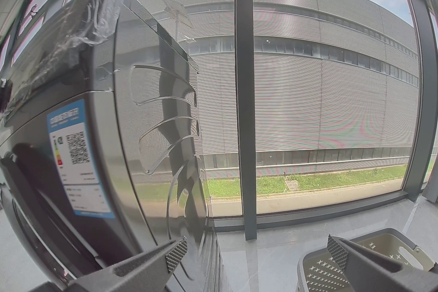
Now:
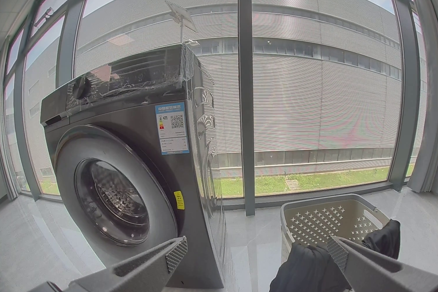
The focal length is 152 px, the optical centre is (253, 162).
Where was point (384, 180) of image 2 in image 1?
[398, 189]
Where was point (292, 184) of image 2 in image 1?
[300, 200]
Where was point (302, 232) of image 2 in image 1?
[321, 276]
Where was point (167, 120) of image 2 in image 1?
[63, 146]
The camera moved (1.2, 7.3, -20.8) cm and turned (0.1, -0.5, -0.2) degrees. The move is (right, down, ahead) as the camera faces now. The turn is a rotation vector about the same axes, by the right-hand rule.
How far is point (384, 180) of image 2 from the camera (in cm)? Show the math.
Same point in image 1: (398, 189)
Lens distortion: too large to triangulate
Depth by eye ≈ 127.6 cm
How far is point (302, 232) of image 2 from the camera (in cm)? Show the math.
Same point in image 1: (321, 276)
Lens distortion: too large to triangulate
Depth by eye ≈ 60.2 cm
